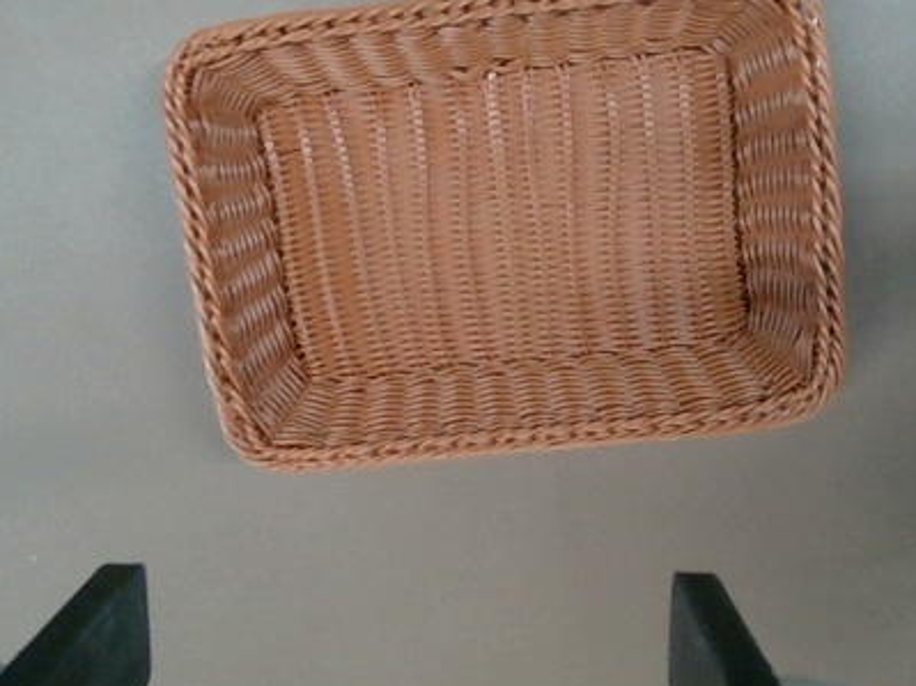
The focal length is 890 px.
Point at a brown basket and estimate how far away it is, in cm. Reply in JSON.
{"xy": [508, 219], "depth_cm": 53.2}
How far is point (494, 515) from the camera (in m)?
0.569
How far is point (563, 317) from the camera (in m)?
0.543
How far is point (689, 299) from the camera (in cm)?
53.5
